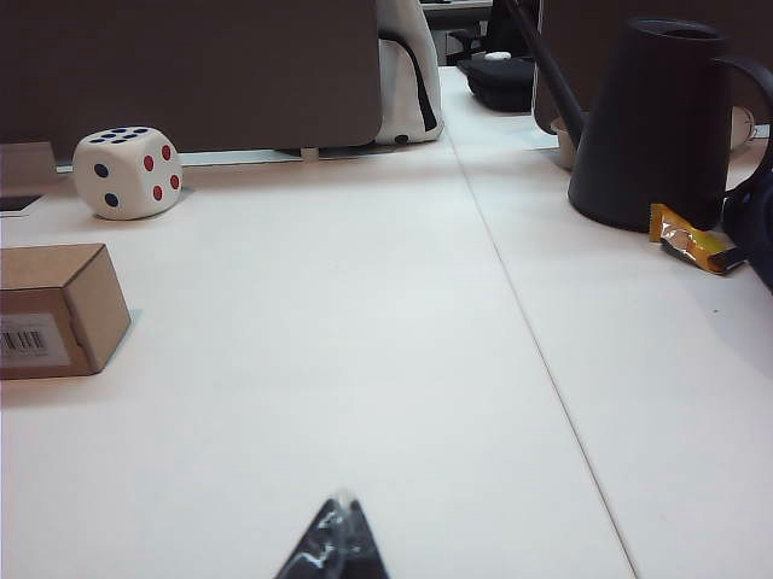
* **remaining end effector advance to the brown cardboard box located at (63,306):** 22 cm
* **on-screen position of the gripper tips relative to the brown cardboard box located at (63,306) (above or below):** below
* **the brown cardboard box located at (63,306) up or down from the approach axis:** down
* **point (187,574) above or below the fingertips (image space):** below
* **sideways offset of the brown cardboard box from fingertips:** left by 20 cm
